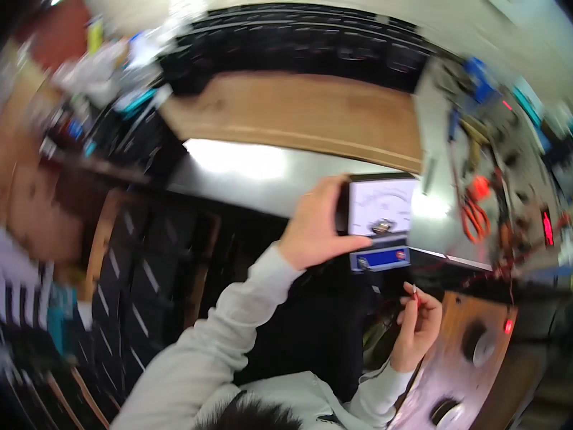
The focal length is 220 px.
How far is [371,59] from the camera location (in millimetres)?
383

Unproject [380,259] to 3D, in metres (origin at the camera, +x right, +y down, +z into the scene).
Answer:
(0.134, 0.063, 0.288)

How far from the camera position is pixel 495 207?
320 millimetres

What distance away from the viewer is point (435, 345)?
34.8 centimetres

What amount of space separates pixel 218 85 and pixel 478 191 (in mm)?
606

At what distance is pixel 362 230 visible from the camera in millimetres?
280

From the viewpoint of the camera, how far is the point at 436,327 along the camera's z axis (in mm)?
230

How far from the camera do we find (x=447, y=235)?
30.2cm

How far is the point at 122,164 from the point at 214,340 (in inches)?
16.23

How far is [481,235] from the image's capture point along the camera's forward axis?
0.30 m

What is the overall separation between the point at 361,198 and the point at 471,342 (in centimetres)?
50.0

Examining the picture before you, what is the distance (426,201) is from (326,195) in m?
0.20

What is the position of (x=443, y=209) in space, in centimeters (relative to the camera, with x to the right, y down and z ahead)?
(27.8, -1.1, 31.7)

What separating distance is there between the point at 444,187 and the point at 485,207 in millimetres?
135

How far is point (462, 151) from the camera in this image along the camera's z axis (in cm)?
36.0

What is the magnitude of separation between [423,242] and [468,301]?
0.902ft

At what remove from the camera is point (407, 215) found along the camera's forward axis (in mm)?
277

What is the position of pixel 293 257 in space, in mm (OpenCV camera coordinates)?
(8, 51, 258)
